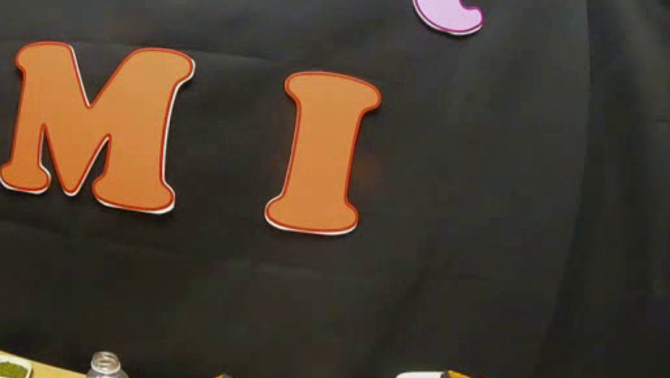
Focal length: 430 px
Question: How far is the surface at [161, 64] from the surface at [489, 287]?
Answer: It comes to 78.1 centimeters.

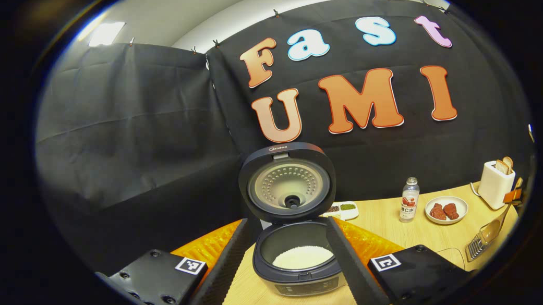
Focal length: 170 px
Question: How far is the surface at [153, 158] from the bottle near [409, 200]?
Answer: It comes to 106.4 centimeters.

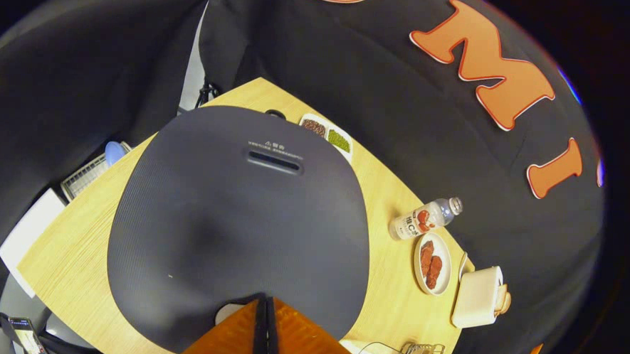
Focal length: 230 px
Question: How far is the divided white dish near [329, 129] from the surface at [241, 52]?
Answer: It comes to 53.9 centimeters.

